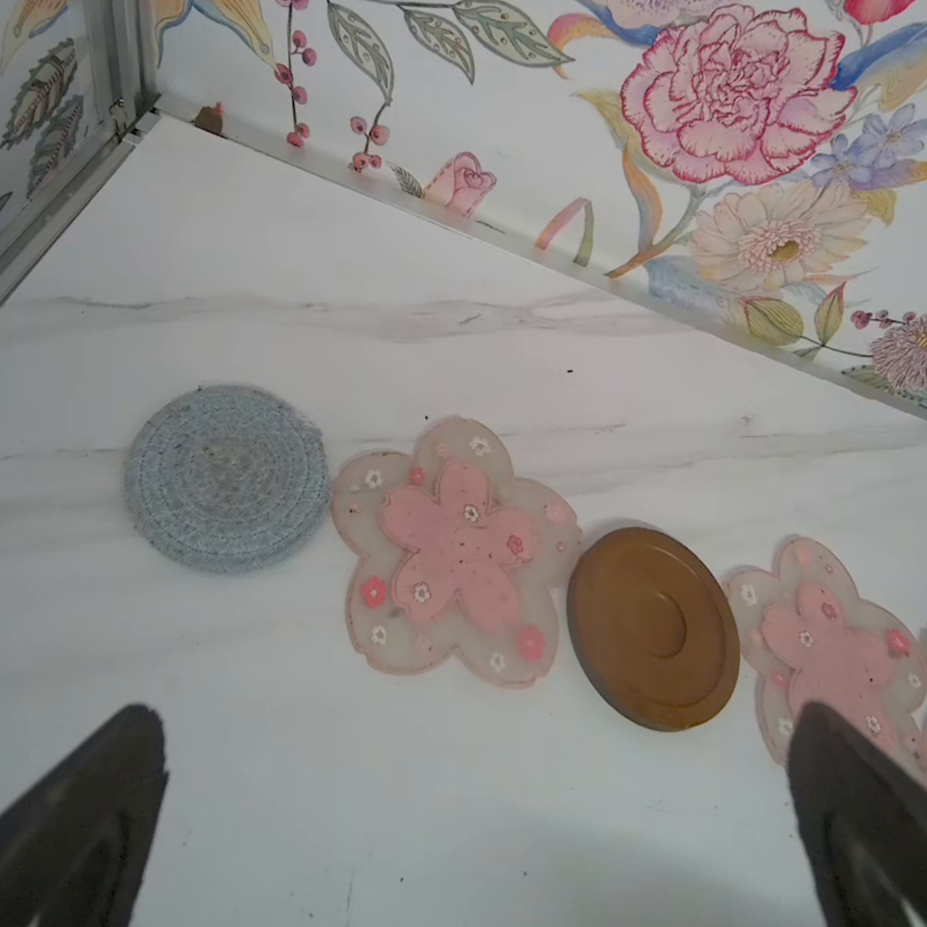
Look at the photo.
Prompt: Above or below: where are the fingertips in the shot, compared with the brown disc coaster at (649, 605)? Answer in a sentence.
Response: The fingertips appear below the brown disc coaster at (649, 605) in the shot.

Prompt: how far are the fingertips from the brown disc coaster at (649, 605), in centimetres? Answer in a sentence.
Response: Measured from the fingertips, the brown disc coaster at (649, 605) is 32.5 cm away.

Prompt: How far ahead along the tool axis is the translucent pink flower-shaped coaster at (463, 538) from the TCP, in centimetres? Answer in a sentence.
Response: The axial distance from the jaws to the translucent pink flower-shaped coaster at (463, 538) is 24.3 cm.

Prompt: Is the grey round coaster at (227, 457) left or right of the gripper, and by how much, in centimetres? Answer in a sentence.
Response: Centering the tool tip on the grey round coaster at (227, 457) calls for a sideways translation of 13.7 cm left.

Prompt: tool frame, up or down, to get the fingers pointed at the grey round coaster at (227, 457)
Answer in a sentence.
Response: In the gripper's frame, pointing straight at the grey round coaster at (227, 457) requires the gripper to move down.

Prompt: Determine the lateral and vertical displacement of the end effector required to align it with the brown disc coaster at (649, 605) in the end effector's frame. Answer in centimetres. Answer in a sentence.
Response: To line the gripper up with the brown disc coaster at (649, 605) in its own frame, it should move 10.9 cm right and 20.3 cm down.

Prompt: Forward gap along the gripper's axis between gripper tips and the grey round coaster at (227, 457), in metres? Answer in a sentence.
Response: The fingertips would come level with the grey round coaster at (227, 457) after a forward move of 0.248 m.

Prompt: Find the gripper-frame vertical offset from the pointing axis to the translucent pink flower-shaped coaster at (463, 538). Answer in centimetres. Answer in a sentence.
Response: The up/down move of the end effector in its own frame that lines it up with the translucent pink flower-shaped coaster at (463, 538) is 16.5 cm down.

